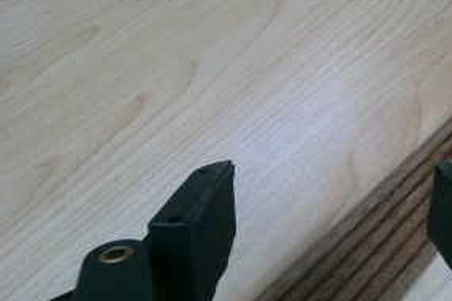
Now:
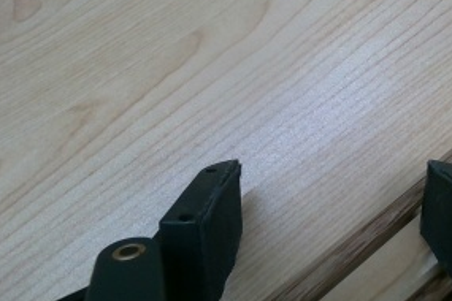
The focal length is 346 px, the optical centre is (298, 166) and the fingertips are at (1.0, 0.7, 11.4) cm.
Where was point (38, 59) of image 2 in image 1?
[9, 127]
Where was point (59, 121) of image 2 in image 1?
[29, 175]
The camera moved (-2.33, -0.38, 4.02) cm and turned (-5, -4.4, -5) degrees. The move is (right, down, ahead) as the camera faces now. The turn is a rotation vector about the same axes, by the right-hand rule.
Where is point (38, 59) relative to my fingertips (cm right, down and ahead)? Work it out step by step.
Match in image 1: (9, 127)
Lens distortion: small
Without the rotation = (9, 127) rotated by (5, 4.4, 5) degrees = (53, 76)
Shift in y = 76 - 59 = 17 px
Pixels from centre = 76 - 166 = -90 px
Depth = (focal length * move down - pixels from centre * move ahead) / shift = (346 * (-0.38) - (-90) * 4.02) / 17 = (-131.48 - (-361.8)) / 17 = 230.32 / 17 = 13.5 cm
Right of the camera: about -10.3 cm
Down from the camera: about -4.3 cm
From the fingertips = (right, down, depth) - fingertips = (-10.3, -4.3, 13.5) - (1.0, 0.7, 11.4) = (-11.3, -5.0, 2.1) cm
Would the fingertips close on that exact spot? no
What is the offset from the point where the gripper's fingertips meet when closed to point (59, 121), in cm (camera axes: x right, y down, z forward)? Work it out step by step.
Match in image 1: (29, 175)
Lens distortion: small, but the shift is too small to rely on once the turn is undone
Depth by eye: about 12.0 cm
Right of the camera = (x - centre x) * depth / focal length = (59 - 298) * 12.0 / 346 = -8.3 cm
Down from the camera = (y - centre y) * depth / focal length = (121 - 166) * 12.0 / 346 = -1.6 cm
From the fingertips = (right, down, depth) - fingertips = (-8.3, -1.6, 12.0) - (1.0, 0.7, 11.4) = (-9.3, -2.3, 0.6) cm
Would the fingertips close on that exact spot? no
